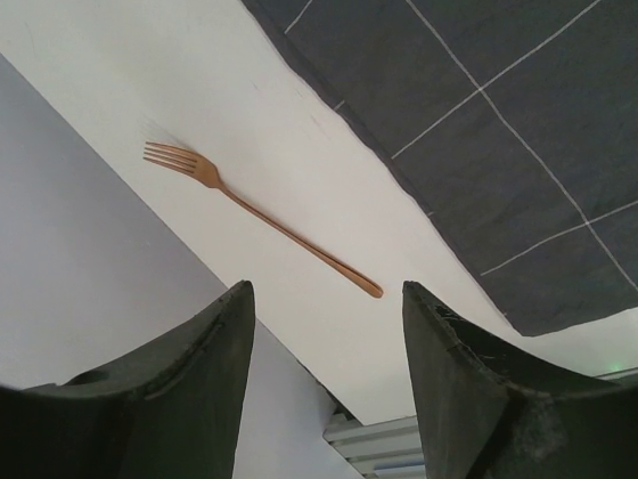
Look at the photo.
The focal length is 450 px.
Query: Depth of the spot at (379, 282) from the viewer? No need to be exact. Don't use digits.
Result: three hundred forty millimetres
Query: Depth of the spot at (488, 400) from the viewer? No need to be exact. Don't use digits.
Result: sixty-eight millimetres
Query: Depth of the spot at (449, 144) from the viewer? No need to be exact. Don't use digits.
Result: two hundred fifty millimetres
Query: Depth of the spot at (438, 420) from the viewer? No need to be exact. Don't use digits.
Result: one hundred one millimetres
